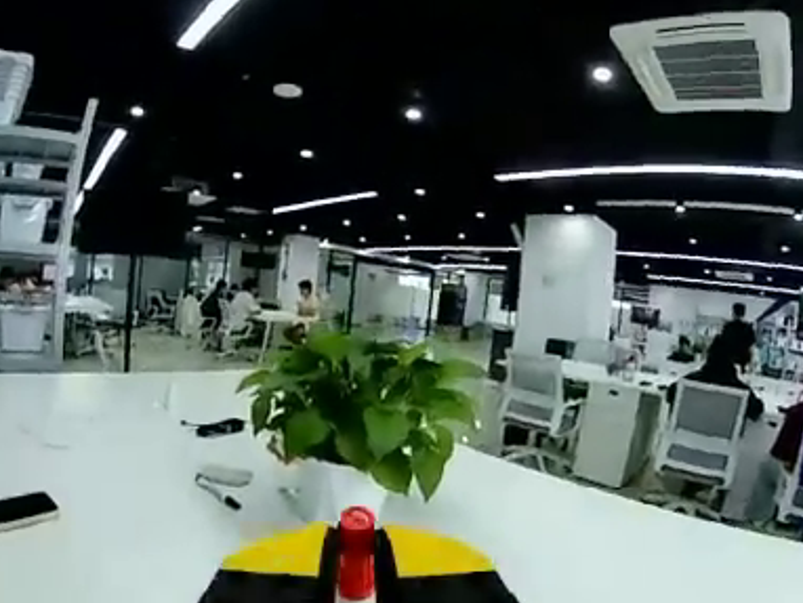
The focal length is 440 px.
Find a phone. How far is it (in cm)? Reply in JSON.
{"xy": [24, 509], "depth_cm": 51.0}
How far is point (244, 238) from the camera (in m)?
5.531
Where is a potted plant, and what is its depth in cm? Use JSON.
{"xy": [352, 404], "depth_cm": 59.9}
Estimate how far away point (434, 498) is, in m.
0.814
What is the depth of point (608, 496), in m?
0.811
